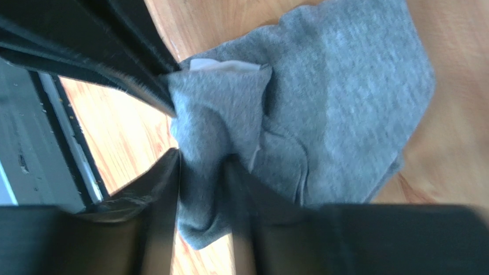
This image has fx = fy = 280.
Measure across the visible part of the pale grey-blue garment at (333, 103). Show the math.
Actual span ~ 10.1 cm
Opposite edges: (182, 154), (433, 70)
Apparent span = sqrt((433 - 182)**2 + (154 - 70)**2) = 265 px
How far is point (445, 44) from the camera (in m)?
0.106
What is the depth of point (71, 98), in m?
0.234
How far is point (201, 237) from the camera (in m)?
0.138
